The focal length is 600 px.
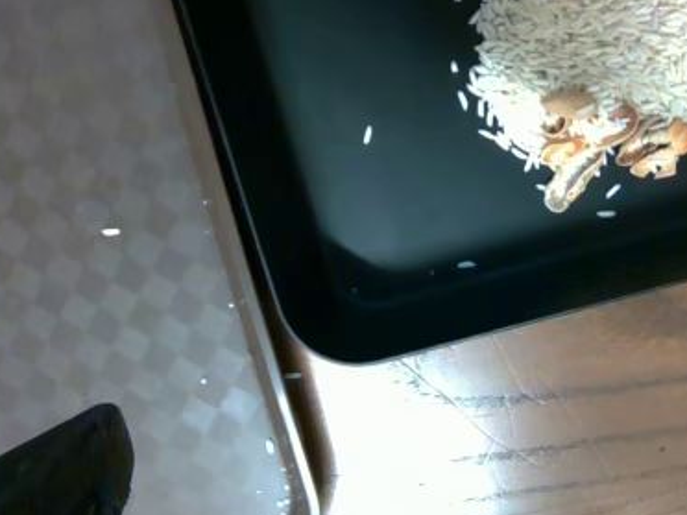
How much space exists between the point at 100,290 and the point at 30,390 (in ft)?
0.180

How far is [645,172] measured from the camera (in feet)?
0.672

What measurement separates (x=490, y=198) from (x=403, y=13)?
7.4 cm

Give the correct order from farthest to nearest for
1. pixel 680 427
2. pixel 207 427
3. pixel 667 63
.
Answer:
pixel 207 427 > pixel 680 427 > pixel 667 63

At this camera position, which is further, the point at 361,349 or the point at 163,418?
the point at 163,418

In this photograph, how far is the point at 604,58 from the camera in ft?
0.650

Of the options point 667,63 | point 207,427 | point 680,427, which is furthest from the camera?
point 207,427

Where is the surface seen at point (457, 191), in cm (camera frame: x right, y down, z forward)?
(4.3, -2.5, 22.0)

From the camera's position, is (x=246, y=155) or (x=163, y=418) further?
(x=163, y=418)

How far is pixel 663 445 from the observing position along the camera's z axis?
22.5 cm

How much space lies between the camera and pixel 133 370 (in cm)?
25.6

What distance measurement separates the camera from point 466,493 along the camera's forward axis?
243mm

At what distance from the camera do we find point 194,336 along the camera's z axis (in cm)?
24.8

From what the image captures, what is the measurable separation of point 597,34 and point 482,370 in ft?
0.432

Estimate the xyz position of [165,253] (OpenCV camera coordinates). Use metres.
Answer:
(-0.069, -0.002, 0.244)

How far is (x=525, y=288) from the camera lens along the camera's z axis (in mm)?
212

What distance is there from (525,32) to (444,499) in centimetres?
18.5

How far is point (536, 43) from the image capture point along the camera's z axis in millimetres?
203

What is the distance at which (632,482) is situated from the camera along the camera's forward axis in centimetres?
23.0

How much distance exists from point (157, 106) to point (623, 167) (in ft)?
0.574

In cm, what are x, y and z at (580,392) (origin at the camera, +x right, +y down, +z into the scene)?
(9.3, 5.3, 22.7)

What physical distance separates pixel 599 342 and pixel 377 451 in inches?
3.88

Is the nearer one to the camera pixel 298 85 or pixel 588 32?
pixel 588 32
